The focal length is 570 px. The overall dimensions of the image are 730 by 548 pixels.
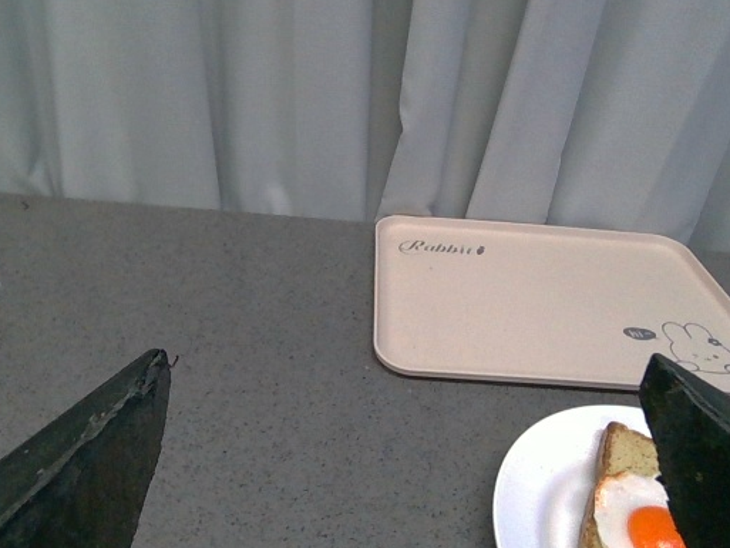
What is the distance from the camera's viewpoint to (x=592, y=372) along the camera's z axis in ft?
1.670

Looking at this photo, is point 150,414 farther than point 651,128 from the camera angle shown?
No

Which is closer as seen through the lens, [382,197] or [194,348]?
[194,348]

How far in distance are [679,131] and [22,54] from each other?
73.9 cm

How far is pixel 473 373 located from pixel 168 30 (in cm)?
46.2

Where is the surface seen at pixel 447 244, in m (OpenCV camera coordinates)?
(0.097, -0.035, 0.672)

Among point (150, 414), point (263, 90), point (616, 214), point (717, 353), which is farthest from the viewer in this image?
point (616, 214)

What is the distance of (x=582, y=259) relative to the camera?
26.35 inches

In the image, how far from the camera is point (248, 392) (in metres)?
0.457

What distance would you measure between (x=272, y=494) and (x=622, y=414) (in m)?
0.264

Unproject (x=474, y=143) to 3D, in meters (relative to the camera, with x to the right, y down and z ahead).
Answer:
(0.126, -0.151, 0.656)

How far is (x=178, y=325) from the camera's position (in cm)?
51.8

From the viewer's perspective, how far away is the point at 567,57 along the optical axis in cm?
58.0

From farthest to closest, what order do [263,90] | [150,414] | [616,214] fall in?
[616,214] → [263,90] → [150,414]

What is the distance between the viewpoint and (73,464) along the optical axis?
2.72 inches

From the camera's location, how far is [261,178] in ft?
2.241

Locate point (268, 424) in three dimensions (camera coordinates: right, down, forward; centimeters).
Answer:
(-7.4, 11.5, 43.1)

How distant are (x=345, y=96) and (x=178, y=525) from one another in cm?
44.6

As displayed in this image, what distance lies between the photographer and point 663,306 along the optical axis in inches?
23.80

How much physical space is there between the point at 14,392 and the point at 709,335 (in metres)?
0.633

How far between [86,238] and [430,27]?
1.428 ft

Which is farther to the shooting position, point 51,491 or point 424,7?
point 424,7

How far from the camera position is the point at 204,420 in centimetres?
42.9
